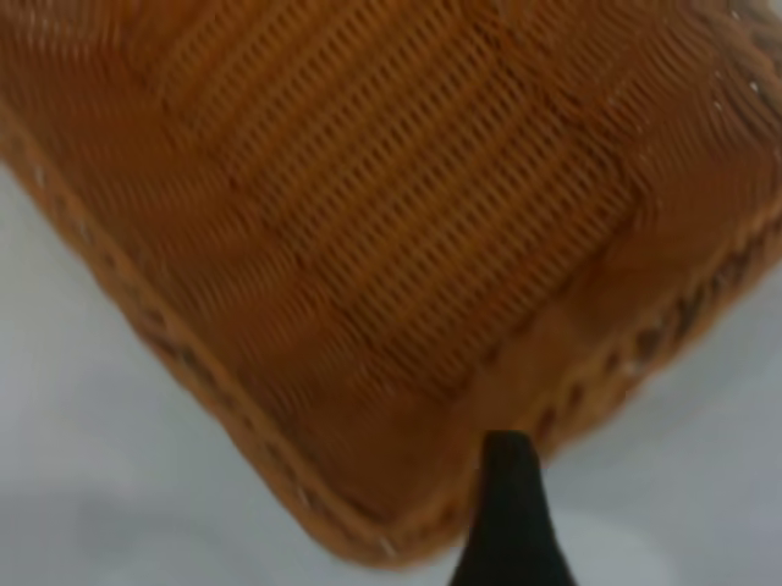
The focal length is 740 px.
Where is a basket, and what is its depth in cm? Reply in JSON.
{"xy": [365, 220], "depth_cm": 31.2}
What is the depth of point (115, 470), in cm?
33.7
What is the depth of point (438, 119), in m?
0.306
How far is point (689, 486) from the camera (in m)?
0.288
